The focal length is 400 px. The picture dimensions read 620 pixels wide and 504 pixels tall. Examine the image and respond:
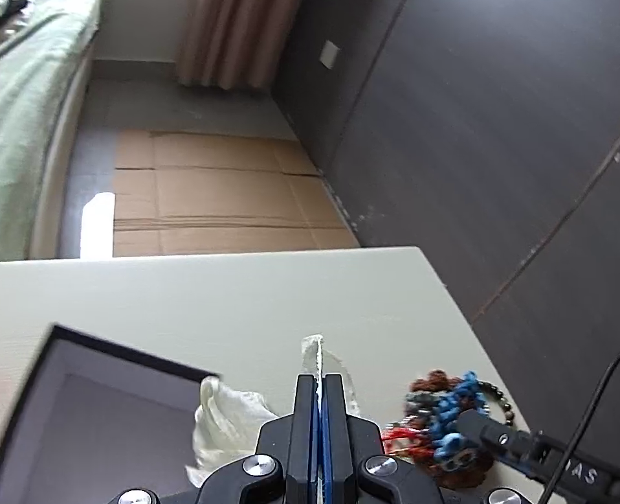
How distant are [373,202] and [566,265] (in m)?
0.60

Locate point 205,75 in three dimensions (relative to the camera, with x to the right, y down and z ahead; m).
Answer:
(-0.425, -0.727, 1.480)

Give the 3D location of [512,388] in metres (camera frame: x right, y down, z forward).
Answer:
(0.403, 0.264, 0.682)

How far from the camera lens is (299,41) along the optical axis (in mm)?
1496

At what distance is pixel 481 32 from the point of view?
0.73 m

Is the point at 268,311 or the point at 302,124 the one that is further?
the point at 302,124

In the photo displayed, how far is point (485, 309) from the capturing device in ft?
2.49

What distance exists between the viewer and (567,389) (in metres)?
0.57

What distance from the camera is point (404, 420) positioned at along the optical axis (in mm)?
281

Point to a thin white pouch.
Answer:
(227,422)

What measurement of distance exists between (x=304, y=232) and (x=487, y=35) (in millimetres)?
709

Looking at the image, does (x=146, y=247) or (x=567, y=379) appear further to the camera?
(x=146, y=247)

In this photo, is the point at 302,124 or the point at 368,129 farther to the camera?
the point at 302,124

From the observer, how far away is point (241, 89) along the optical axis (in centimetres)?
170.3

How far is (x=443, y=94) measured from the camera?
852mm

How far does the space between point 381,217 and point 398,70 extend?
416mm

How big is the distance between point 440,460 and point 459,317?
0.590 feet

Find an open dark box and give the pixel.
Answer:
(99, 429)

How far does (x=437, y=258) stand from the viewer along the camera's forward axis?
888 mm

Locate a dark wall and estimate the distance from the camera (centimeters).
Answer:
(572, 92), 56.1 centimeters
